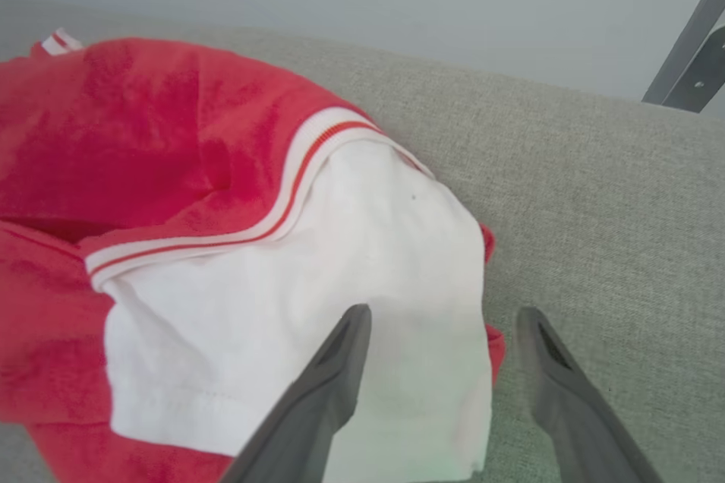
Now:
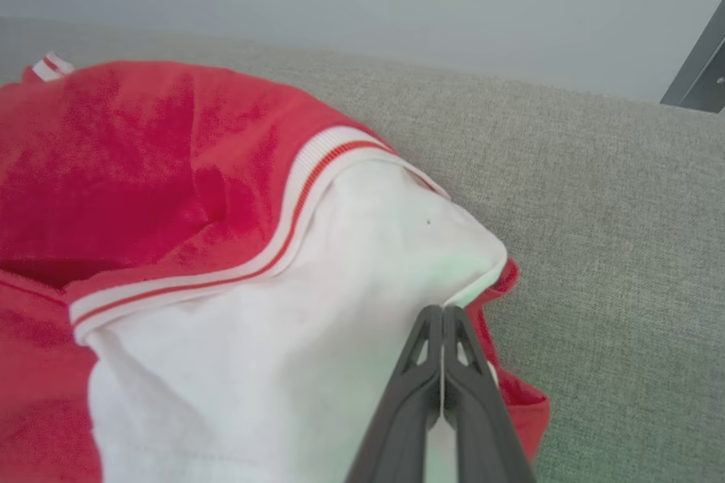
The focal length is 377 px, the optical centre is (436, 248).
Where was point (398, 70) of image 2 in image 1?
[391, 59]
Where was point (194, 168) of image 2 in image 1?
[201, 139]
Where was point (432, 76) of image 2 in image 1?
[422, 66]
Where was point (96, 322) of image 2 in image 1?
[111, 272]
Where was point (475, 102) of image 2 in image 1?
[461, 90]
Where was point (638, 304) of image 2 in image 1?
[599, 273]
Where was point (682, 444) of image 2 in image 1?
[634, 394]
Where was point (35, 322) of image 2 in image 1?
[49, 272]
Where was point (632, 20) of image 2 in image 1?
[615, 24]
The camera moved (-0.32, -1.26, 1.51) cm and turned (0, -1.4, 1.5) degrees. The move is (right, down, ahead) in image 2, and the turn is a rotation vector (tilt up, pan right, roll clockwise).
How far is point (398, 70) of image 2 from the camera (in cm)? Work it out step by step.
In image 1: (391, 59)
Lens distortion: small
With the camera's turn undone = (391, 59) rotated by (0, 1.4, -1.5) degrees = (395, 61)
Disparity in y = 61 − 70 = -9 px, too small to triangulate
Depth ≈ 20.7 cm
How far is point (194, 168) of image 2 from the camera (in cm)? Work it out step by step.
In image 1: (201, 139)
Lens distortion: small
With the camera's turn undone = (201, 139) rotated by (0, 1.4, -1.5) degrees = (211, 147)
Disparity in y = 147 − 168 = -21 px
Pixels from centre = 147 − 248 = -101 px
Depth = (focal length × move down − pixels from centre × move ahead) / disparity = (377 × (-1.26) − (-101) × 1.51) / (-21) = (-475.02 − (-152.51)) / (-21) = -322.51 / (-21) = 15.4 cm
